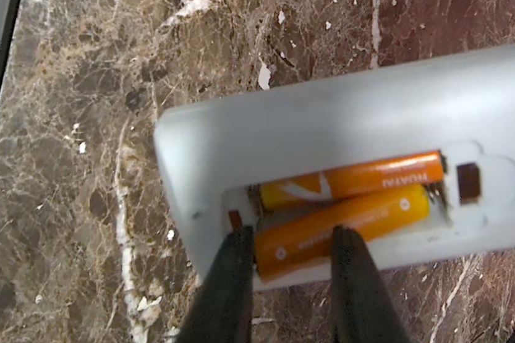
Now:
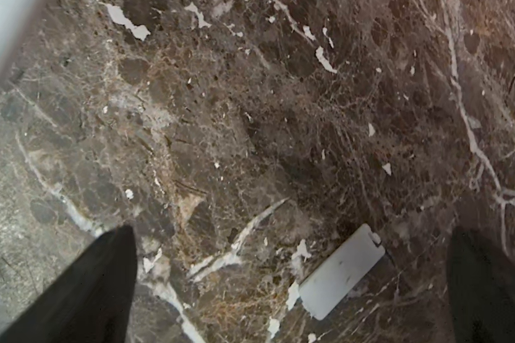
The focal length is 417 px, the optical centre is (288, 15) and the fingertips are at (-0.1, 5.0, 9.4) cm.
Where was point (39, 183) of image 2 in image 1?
[113, 177]
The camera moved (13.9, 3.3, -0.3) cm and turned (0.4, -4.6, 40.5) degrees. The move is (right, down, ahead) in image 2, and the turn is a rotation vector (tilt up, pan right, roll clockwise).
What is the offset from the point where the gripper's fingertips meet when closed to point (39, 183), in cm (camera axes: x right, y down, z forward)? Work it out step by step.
Match in image 1: (113, 177)
Lens distortion: small
Without the rotation = (113, 177) rotated by (-0.4, 4.6, -40.5) degrees = (292, 240)
Shift in x = 292 - 39 = 253 px
Pixels from centre = 292 - 288 = 4 px
Depth = (focal length * move right - pixels from centre * move ahead) / shift = (417 * 13.9 - 4 * (-0.3)) / 253 = (5796.3 - (-1.2)) / 253 = 5797.5 / 253 = 22.9 cm
Right of the camera ~ -13.7 cm
Down from the camera ~ 8.6 cm
From the fingertips = (right, down, depth) - fingertips = (-13.7, 8.6, 22.9) - (-0.1, 5.0, 9.4) = (-13.6, 3.6, 13.5) cm
Is that point where the fingertips would close? no
